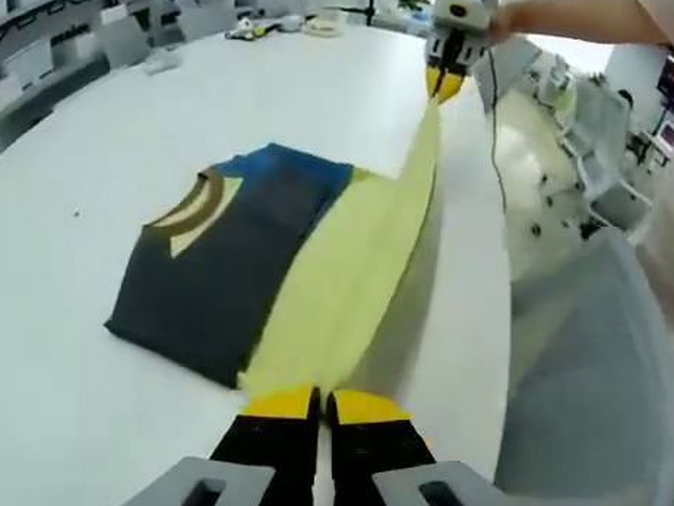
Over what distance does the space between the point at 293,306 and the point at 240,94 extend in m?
0.551

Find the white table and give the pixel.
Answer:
(28,338)

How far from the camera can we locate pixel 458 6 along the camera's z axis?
0.280 m

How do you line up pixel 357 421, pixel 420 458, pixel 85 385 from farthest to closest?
1. pixel 85 385
2. pixel 357 421
3. pixel 420 458

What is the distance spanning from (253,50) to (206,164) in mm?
761

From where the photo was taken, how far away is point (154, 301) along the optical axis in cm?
27.1

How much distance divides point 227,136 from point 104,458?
49.8cm

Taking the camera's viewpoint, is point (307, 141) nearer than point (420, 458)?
No

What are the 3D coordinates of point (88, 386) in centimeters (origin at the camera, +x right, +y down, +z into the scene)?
(-23.5, 12.9, 20.3)

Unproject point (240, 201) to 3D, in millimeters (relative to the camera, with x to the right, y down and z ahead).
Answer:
(-122, -66, 377)

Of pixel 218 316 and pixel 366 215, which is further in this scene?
pixel 366 215

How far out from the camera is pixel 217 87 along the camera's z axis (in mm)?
643

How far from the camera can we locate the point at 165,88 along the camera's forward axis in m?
0.639

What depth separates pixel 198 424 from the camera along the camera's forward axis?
210 millimetres

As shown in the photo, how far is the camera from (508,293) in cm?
33.8

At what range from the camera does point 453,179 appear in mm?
477

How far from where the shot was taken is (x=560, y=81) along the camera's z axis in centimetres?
324.9

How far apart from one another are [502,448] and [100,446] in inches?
14.92
